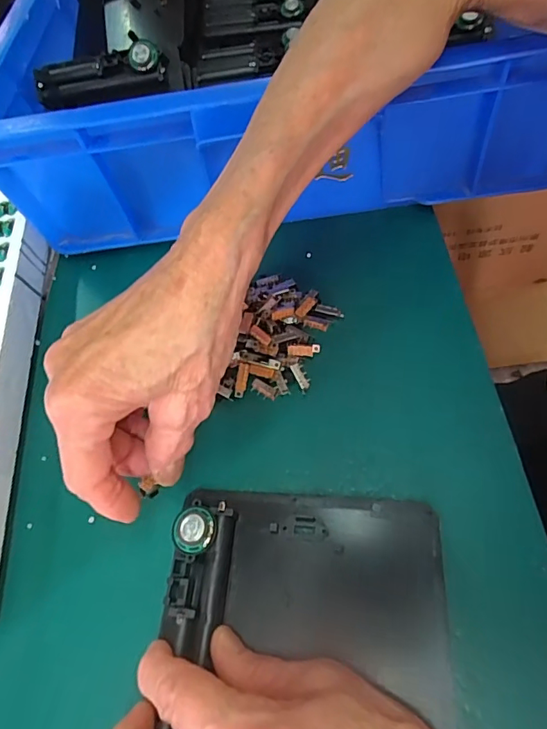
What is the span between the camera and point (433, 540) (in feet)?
0.827

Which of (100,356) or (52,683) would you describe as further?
(52,683)

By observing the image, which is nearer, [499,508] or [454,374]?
[499,508]

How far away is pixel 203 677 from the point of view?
206 millimetres

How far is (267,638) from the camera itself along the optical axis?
24.3cm

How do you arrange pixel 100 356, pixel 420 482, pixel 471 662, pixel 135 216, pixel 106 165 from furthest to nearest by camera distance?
pixel 135 216 → pixel 106 165 → pixel 420 482 → pixel 471 662 → pixel 100 356

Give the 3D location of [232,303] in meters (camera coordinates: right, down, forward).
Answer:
(-0.016, -0.026, 0.194)

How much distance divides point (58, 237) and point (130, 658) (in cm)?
27.7

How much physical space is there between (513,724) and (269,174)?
0.816 ft

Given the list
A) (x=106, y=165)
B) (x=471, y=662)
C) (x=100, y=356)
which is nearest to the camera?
(x=100, y=356)

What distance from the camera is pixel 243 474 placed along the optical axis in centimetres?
27.9

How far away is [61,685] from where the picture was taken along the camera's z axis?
0.812ft

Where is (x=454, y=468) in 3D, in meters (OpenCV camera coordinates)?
(0.096, 0.053, 0.265)

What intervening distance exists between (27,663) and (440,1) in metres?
0.371

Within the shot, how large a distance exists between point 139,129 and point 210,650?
27.0 cm

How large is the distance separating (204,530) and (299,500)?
0.171 feet

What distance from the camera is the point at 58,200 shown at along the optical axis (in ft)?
1.079

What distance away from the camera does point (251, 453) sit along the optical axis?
11.16 inches

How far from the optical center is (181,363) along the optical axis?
0.191m

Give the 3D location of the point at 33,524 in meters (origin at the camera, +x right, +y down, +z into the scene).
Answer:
(-0.134, 0.087, 0.286)

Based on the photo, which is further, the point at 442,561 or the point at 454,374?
the point at 454,374

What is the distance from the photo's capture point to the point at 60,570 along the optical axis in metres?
0.267

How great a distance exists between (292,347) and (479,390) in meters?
0.112
